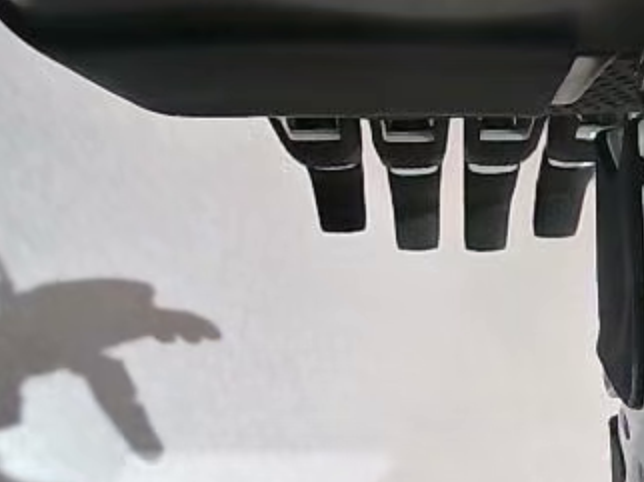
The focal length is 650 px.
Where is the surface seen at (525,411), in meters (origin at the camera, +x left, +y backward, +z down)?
(-0.273, -0.829, 0.231)

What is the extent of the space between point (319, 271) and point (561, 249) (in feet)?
1.33

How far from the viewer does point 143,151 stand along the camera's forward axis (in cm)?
69.2

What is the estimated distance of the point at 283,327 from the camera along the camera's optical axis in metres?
0.71

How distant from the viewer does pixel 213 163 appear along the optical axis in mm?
718

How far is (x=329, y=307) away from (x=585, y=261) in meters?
0.45

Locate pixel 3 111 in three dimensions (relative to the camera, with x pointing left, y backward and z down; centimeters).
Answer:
(27.0, -64.8, -11.1)

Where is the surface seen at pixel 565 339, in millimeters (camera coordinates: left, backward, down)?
(-354, -891, 143)

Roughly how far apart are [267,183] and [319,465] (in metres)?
0.31

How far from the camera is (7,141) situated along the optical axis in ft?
2.11

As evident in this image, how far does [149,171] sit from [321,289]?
0.686ft

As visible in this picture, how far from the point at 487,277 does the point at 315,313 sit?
26.0cm

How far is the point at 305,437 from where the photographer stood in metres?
0.69

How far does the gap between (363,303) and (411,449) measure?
0.18 m

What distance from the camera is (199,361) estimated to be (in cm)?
66.3

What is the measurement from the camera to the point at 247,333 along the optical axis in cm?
69.1

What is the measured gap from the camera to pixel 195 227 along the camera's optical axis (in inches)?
27.35

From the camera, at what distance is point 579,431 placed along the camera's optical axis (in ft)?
2.84
